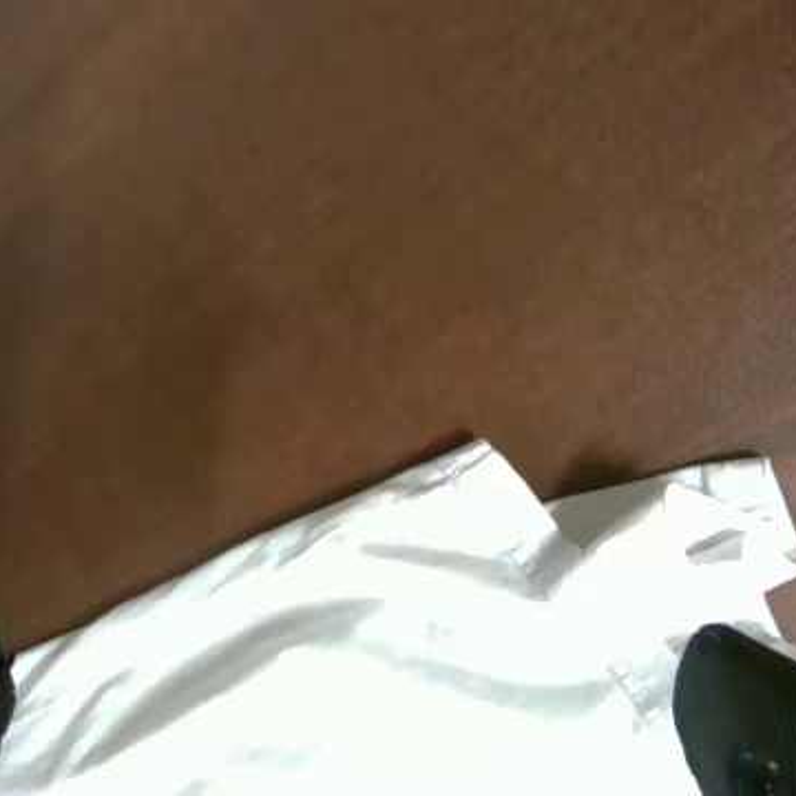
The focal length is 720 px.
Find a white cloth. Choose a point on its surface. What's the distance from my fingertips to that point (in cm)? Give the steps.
Where the fingertips would meet: pixel (341, 658), depth: about 9.5 cm
White cloth: pixel (425, 644), depth: about 27.2 cm
Ahead = object depth - fingertip depth = 27.2 - 9.5 = 17.7 cm
Right of the fingertips: about 3.2 cm
Down from the fingertips: about 6.0 cm
Distance = sqrt(ahead^2 + right^2 + down^2) = sqrt(17.7^2 + 3.2^2 + 6.0^2) = 19.0 cm
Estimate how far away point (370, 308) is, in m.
0.284
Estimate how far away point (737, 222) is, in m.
0.248
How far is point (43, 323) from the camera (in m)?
0.327
